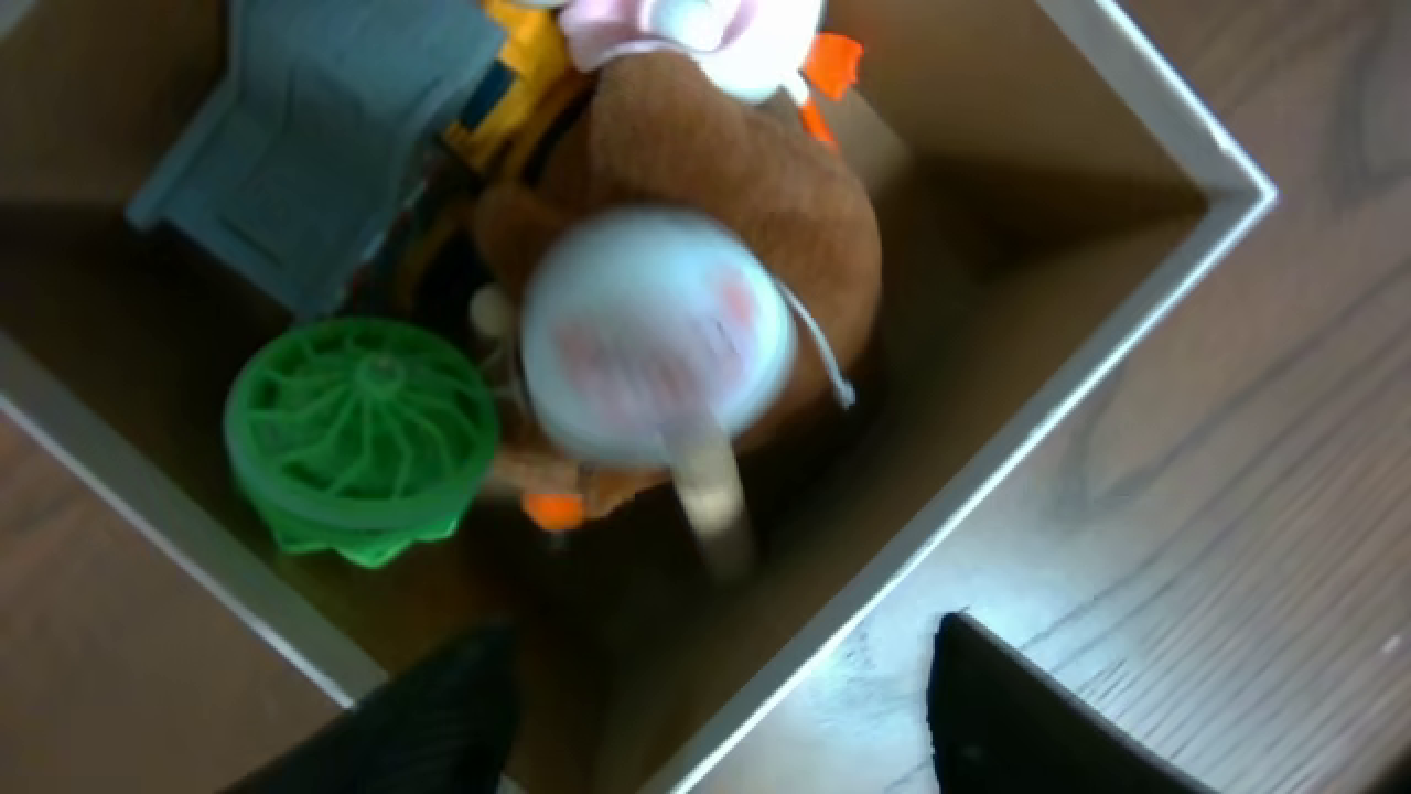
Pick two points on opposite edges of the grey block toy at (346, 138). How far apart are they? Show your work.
Real size ~ 4.4 cm
Edge pixels: (228, 71), (417, 179)
Size in the image = sqrt((417 - 228)**2 + (179 - 71)**2) = 218 px
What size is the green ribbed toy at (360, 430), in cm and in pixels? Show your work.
Real size ~ 4.9 cm
Edge pixels: (338, 552), (380, 320)
Size in the image = sqrt((380 - 338)**2 + (552 - 320)**2) = 236 px
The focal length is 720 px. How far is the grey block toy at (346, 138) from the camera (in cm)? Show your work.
Distance from the camera = focal length * real size / size in the image = 720 * 4.4 / 218 = 14.5 cm
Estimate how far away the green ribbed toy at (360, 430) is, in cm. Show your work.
Distance from the camera = focal length * real size / size in the image = 720 * 4.9 / 236 = 14.9 cm
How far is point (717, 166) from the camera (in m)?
0.15
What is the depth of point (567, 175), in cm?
15.5
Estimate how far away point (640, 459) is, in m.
0.15
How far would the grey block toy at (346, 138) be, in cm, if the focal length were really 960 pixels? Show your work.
Distance from the camera = focal length * real size / size in the image = 960 * 4.4 / 218 = 19.4 cm
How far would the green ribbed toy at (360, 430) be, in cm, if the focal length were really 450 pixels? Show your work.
Distance from the camera = focal length * real size / size in the image = 450 * 4.9 / 236 = 9.3 cm
